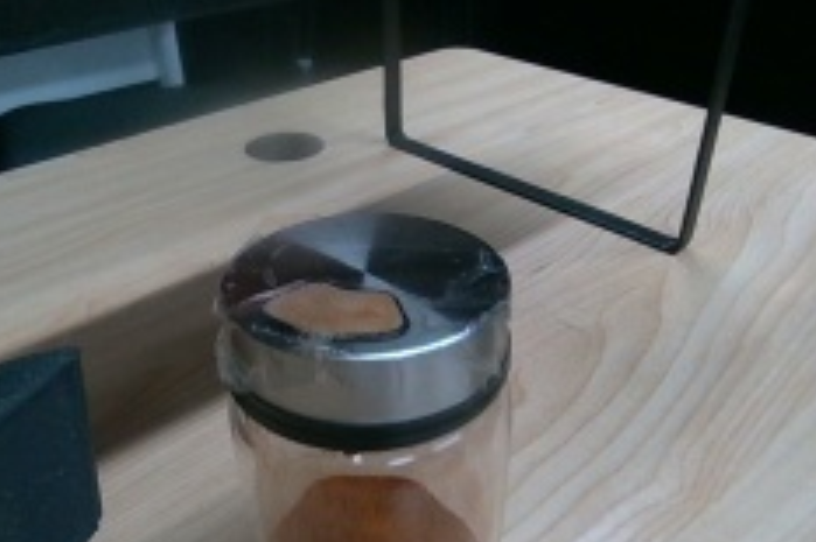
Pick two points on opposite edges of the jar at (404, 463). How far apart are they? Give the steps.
Physical size: about 4.5 cm
Opposite edges: (243, 463), (506, 463)
Size in the image = 506 - 243 = 263 px
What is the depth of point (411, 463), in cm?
11.8
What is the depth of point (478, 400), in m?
0.117
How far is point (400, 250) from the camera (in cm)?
13.0
